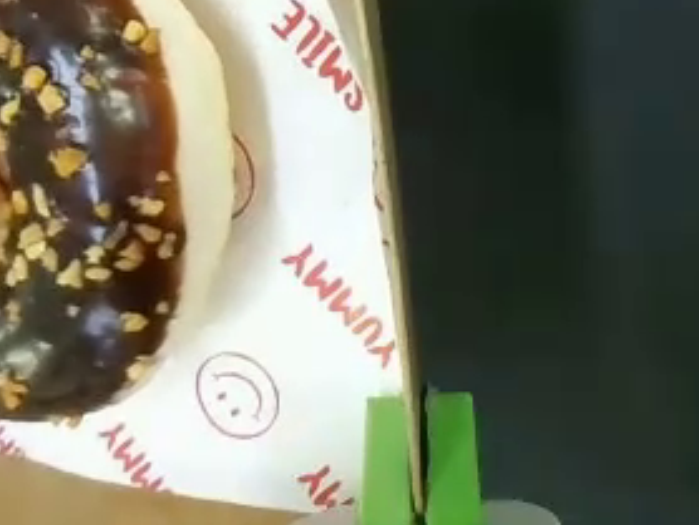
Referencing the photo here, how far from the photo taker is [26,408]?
0.144 meters

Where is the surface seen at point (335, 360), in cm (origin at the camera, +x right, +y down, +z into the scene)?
(-0.2, 1.7, 15.8)

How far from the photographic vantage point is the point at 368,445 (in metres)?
0.130

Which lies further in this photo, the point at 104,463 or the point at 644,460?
the point at 644,460

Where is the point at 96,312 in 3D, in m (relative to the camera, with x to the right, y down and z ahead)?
(-0.037, 0.008, 0.131)

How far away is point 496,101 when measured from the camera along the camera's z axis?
0.241m

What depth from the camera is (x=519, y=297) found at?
253 millimetres

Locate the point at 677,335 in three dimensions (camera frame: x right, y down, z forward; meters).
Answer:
(0.091, 0.021, 0.242)

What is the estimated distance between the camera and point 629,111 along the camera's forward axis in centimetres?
23.0

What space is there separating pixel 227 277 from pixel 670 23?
0.138m

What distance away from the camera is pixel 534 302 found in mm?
252

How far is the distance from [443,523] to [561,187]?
0.146m

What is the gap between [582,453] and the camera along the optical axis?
0.849 feet

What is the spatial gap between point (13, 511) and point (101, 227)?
94 mm

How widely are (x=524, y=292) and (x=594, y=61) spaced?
0.067 meters

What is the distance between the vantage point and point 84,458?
0.188m

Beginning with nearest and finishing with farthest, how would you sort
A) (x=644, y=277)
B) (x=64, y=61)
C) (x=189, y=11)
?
(x=64, y=61)
(x=189, y=11)
(x=644, y=277)

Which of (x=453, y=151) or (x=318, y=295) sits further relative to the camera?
(x=453, y=151)

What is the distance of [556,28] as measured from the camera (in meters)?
0.231

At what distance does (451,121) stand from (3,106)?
0.146 metres

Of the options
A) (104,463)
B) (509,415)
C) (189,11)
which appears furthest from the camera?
(509,415)

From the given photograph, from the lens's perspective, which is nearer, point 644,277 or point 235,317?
point 235,317

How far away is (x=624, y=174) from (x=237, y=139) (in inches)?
4.99
